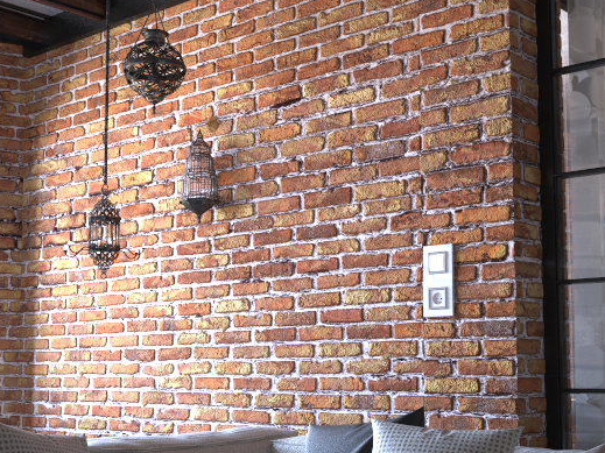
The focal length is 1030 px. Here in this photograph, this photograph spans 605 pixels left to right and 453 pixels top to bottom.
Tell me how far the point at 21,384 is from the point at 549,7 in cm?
327

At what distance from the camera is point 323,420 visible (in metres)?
3.98

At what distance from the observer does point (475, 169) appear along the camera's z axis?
3644 mm

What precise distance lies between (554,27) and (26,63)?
10.0ft

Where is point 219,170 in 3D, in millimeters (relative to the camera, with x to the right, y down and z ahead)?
(-361, -243, 4518)

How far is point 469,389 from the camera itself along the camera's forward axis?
356 cm

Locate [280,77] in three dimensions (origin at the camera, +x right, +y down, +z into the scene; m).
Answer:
(-0.09, -0.62, 4.33)

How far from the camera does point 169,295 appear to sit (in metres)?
4.65

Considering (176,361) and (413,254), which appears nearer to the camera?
(413,254)

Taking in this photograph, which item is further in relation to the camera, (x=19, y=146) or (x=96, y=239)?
(x=19, y=146)

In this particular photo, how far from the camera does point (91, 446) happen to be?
3.18 meters

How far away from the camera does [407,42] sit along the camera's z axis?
12.8 ft

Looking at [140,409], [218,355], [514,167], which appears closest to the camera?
[514,167]

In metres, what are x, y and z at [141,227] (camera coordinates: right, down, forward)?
(-0.75, 0.01, 4.82)

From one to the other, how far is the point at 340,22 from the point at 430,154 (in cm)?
73

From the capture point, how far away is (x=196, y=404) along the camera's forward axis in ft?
14.6

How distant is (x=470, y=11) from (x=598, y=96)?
546mm

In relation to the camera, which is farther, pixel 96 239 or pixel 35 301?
pixel 35 301

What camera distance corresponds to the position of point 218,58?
460cm

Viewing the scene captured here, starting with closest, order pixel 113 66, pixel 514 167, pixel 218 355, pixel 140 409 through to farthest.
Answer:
pixel 514 167 < pixel 218 355 < pixel 140 409 < pixel 113 66

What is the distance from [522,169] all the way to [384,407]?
100cm

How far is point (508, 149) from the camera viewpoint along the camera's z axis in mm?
3564

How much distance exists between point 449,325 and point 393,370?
30 cm
